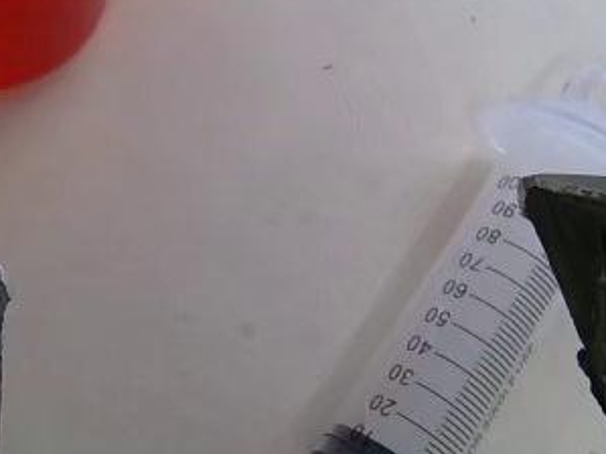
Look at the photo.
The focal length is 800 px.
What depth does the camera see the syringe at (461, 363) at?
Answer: 21.2 centimeters
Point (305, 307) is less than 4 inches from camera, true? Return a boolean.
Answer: false
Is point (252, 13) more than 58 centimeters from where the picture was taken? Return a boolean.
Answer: false
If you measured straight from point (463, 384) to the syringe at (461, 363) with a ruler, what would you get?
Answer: 0.5 centimeters
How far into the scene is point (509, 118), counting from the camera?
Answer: 27.4 centimeters
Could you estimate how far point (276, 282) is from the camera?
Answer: 23.8 centimeters
